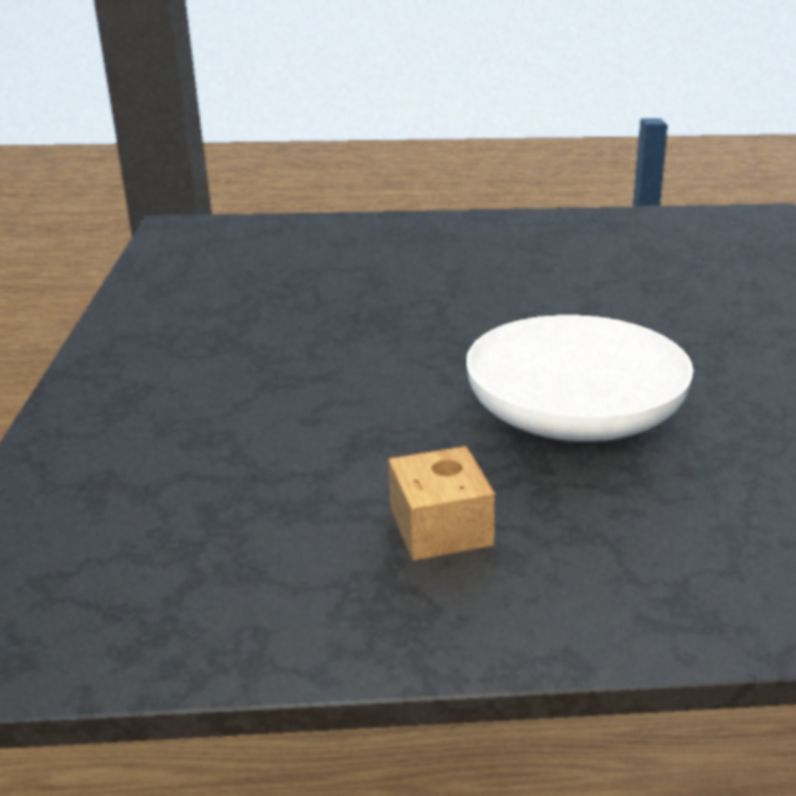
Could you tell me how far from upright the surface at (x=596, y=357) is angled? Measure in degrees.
56°
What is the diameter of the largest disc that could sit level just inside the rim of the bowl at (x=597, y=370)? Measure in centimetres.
24.4 centimeters
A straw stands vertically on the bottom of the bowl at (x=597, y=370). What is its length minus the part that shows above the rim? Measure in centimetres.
5.8 centimeters
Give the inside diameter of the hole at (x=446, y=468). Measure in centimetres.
2.9 centimeters
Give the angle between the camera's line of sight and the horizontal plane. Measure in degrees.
28°
